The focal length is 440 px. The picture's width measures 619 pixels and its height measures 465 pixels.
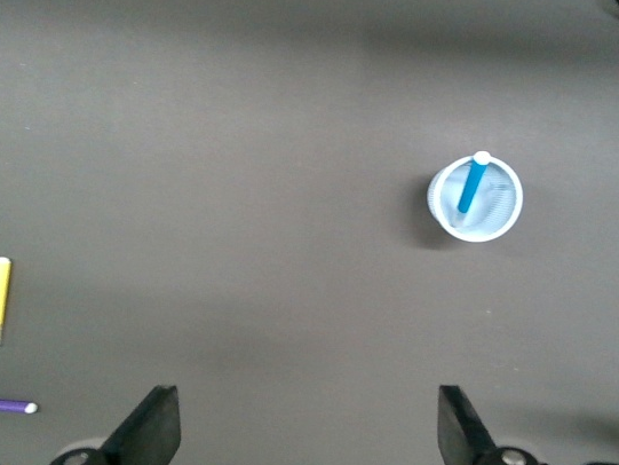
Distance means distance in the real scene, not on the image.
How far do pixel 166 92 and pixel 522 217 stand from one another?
48.0 cm

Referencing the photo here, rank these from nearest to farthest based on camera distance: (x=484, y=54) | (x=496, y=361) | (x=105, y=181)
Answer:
(x=484, y=54), (x=496, y=361), (x=105, y=181)

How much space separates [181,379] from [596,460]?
0.57m

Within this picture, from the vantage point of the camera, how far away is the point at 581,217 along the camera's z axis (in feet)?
1.74

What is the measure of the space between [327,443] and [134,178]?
0.45 m

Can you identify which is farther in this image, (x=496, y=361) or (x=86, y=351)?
(x=86, y=351)

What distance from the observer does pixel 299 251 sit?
0.58 metres

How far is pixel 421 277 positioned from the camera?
56.5cm

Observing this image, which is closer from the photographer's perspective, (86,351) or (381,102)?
(381,102)

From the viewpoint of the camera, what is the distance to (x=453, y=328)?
0.57 m

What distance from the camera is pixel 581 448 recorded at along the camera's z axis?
1.834 ft

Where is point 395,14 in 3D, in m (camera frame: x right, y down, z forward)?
(0.104, -0.264, 0.537)

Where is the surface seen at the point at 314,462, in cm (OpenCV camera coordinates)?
(0.7, 32.3, 61.2)

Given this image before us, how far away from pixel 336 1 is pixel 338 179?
215 mm

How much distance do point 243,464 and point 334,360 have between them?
20.9 centimetres

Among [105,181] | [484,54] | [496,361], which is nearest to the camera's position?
[484,54]

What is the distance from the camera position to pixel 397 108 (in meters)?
0.55

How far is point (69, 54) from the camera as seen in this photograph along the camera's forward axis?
1.957ft

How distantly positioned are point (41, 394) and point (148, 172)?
37.1cm

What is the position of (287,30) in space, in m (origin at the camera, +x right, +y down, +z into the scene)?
(-0.027, -0.251, 0.556)

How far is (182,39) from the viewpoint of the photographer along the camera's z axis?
57.4cm

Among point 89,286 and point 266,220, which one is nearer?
point 266,220

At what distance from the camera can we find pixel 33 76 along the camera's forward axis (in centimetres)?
60.6
